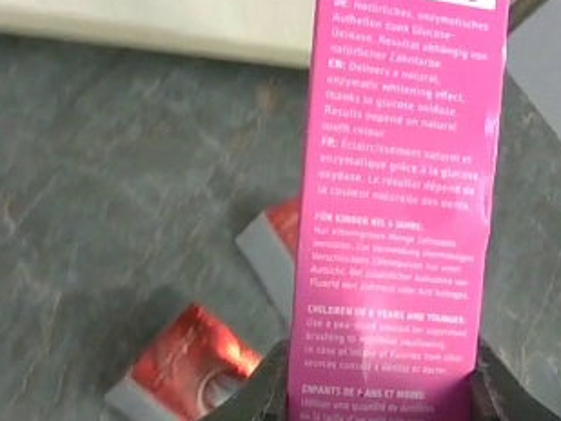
Input: what is distance between the surface at (516,204) and the surface at (33,332)
a: 40 centimetres
b: 133 centimetres
c: 244 centimetres
d: 73 centimetres
Output: a
Input: Let me know the depth of the surface at (422,403).
a: 16 centimetres
b: 10 centimetres
Output: b
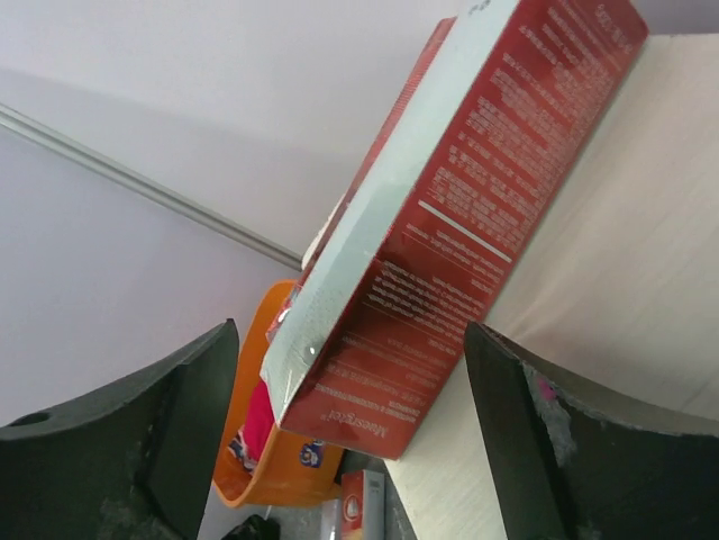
Input: what is distance between the surface at (103,48) and the surface at (406,185)
a: 207 centimetres
b: 421 centimetres
c: 50 centimetres
d: 102 centimetres
Output: c
Input: Let me know the depth of the surface at (406,185).
a: 31 centimetres
b: 64 centimetres
c: 132 centimetres
d: 15 centimetres
Output: d
